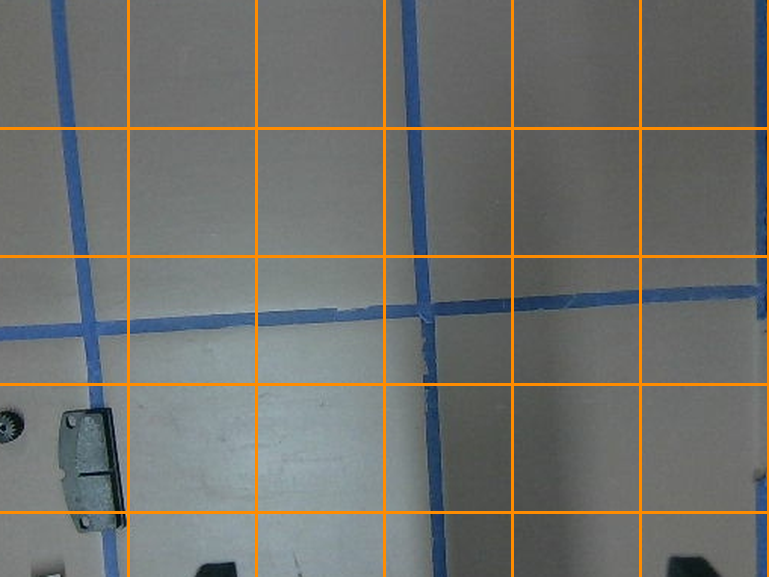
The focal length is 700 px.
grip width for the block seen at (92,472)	0.041 m.
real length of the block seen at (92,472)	0.090 m.
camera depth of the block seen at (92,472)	0.498 m.
